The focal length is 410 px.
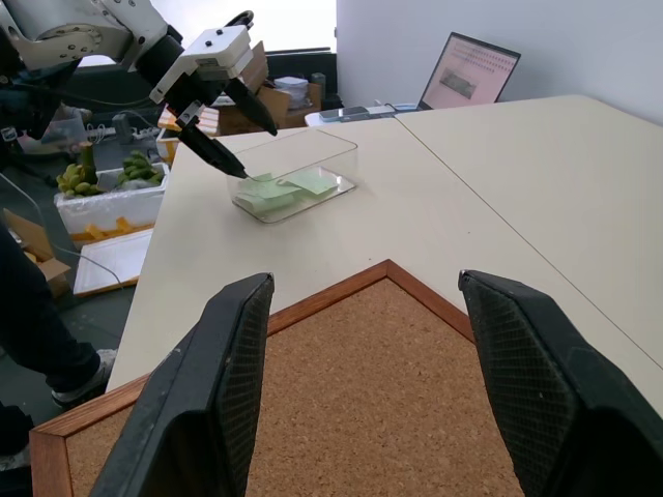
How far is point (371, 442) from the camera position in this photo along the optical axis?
0.234 metres

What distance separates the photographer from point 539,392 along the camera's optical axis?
0.066 metres

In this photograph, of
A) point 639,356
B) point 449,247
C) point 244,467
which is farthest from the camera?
point 449,247

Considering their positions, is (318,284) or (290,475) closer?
(290,475)

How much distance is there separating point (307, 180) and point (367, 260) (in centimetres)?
13.0

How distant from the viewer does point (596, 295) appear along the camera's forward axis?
344 millimetres

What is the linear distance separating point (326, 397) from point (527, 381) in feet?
0.678

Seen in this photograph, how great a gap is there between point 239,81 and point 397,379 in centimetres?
29.3

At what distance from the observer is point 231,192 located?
0.485 meters

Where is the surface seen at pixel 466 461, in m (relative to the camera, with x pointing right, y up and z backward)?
(0.077, -0.117, -0.222)

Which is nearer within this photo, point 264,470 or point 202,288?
point 264,470

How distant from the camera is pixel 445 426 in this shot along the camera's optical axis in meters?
0.240

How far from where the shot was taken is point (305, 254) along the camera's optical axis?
16.08 inches

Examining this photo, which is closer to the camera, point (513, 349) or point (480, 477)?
point (513, 349)

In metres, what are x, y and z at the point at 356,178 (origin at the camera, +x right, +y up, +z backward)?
(0.039, 0.090, -0.521)

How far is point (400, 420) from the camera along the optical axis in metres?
0.244

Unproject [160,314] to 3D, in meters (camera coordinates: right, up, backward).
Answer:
(-0.141, -0.055, -0.346)

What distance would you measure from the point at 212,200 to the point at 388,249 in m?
0.238

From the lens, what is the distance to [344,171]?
1.639 ft

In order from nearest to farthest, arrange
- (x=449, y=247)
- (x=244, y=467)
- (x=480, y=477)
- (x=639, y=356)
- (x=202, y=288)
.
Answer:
(x=244, y=467)
(x=480, y=477)
(x=639, y=356)
(x=202, y=288)
(x=449, y=247)

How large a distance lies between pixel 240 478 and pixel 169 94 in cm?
36.9

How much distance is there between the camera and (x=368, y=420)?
0.245m
